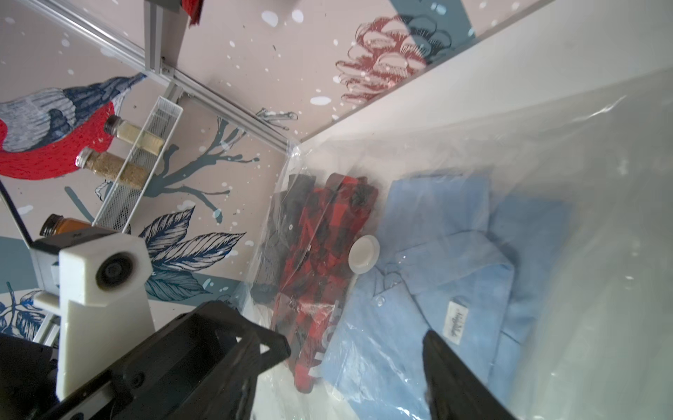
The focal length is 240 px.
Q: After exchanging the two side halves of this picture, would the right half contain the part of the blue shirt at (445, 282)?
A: No
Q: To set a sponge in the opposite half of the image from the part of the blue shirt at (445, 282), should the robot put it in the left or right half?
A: Left
